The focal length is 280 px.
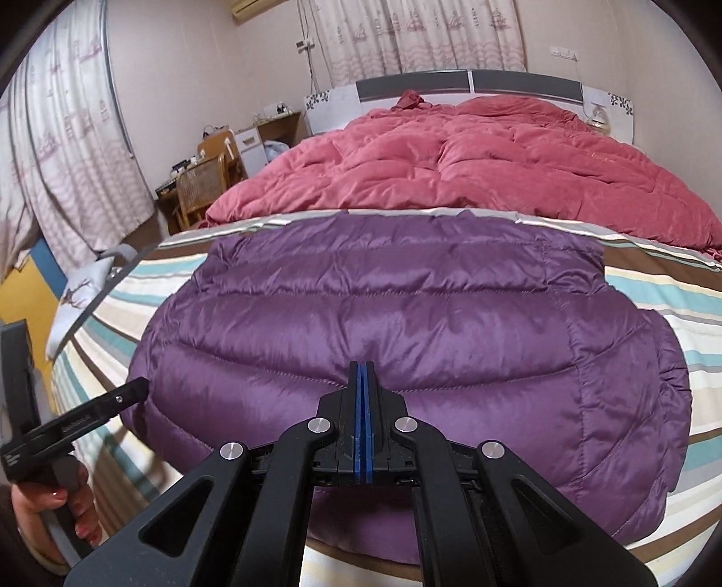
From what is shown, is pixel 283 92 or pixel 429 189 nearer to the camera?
pixel 429 189

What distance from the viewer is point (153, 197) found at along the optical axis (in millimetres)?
1564

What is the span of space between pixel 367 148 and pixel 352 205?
291 mm

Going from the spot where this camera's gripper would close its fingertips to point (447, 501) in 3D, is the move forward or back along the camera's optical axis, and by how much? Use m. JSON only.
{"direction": "back", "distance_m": 0.080}

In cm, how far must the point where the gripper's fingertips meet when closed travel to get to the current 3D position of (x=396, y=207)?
47.5

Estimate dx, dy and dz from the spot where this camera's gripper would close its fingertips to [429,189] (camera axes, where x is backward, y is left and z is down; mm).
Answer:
(-398, -139, -270)

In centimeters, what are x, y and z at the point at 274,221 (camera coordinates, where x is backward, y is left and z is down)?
(-47.5, 15.9, -14.8)

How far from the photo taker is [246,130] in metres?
1.818

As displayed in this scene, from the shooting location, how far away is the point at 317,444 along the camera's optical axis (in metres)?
0.072

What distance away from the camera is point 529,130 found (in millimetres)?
743

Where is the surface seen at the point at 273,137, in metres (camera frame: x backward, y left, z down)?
(-2.229, 0.837, -1.578)

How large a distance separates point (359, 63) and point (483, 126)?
65.82 inches

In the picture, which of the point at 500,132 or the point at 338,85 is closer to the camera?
the point at 500,132

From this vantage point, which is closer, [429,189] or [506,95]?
[429,189]

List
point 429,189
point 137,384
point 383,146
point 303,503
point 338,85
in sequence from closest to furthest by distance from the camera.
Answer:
point 303,503 → point 137,384 → point 429,189 → point 383,146 → point 338,85

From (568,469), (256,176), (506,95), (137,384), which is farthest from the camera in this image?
(506,95)

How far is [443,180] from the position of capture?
21.38 inches

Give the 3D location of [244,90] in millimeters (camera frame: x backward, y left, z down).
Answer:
(-2032, 1188, -2172)

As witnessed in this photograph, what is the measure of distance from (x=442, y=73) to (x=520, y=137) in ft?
5.081

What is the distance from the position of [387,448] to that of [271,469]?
34 mm

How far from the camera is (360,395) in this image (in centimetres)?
10.0

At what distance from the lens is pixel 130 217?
1.341m

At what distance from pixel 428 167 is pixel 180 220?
1847 mm

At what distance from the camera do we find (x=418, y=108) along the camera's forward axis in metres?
1.622

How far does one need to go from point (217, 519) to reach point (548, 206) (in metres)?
0.593

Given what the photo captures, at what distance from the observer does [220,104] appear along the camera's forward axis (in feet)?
6.097

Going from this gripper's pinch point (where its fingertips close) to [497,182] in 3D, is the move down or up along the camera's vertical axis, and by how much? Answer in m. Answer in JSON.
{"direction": "up", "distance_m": 0.284}
